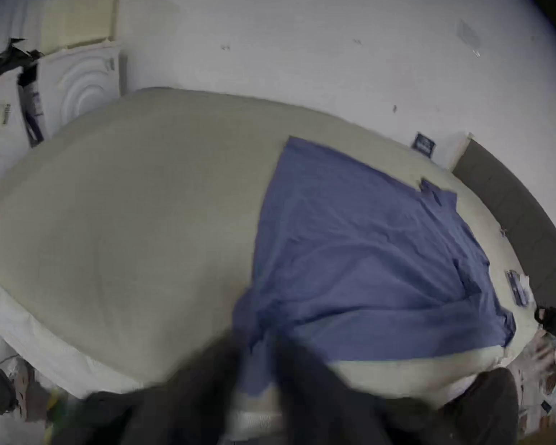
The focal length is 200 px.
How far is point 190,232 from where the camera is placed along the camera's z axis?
23.0 centimetres

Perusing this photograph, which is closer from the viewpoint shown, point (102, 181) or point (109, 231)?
point (109, 231)

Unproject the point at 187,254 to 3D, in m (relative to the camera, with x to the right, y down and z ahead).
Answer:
(-0.099, 0.034, 0.208)

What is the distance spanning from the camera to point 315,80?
2.972ft

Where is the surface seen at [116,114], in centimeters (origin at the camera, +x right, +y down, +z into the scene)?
(-55.3, -40.7, 50.6)

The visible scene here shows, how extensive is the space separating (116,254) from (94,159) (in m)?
0.28

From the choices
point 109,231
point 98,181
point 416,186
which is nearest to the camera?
point 109,231

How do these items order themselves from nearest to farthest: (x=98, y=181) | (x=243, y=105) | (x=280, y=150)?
(x=98, y=181)
(x=280, y=150)
(x=243, y=105)

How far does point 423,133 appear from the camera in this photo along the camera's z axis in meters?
1.02

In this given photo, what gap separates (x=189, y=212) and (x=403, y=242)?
34.8 cm

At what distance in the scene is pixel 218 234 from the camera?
0.24 m

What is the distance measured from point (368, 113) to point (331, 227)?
1042 mm

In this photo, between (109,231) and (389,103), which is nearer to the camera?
(109,231)

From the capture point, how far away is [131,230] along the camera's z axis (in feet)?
0.68

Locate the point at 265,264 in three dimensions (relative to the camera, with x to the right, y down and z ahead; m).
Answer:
(-0.014, 0.046, 0.224)

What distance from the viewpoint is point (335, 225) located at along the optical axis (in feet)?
0.98

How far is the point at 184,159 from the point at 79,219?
0.702ft

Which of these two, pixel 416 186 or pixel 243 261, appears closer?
pixel 243 261

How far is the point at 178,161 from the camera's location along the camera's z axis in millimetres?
333

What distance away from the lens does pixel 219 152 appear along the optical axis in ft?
1.27

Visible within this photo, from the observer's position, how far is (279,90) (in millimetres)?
953

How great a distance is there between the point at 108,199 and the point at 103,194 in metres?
0.02

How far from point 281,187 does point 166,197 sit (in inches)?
7.16
